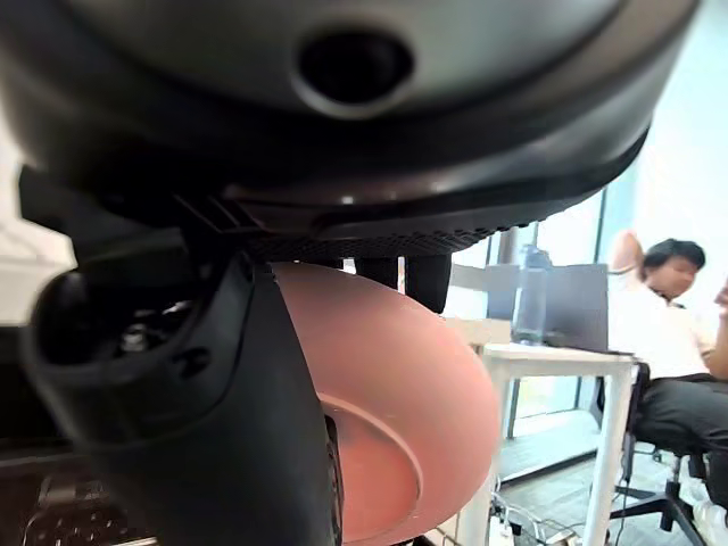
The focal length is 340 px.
Estimate the distance from the camera to the spot at [226, 496]. Answer in centimetres. Somewhere near 6.2 cm.
What is the distance between the camera and the spot at [424, 370], in centimetres? 11.6 cm from the camera.
How far apart, point to point, are the spot at [296, 495] and the spot at [424, 370], in centimetres? About 5.8 cm.
Find the distance between the spot at [411, 511] and the spot at [289, 455]. Answer in centimetres. Roughly 9.9 cm in a straight line.
Distance from camera to the spot at [411, 511]: does it exceed 7 cm? yes
Give me the range from the camera to the spot at [133, 419]. Answer in centimetres. I'd say 5.0 cm.
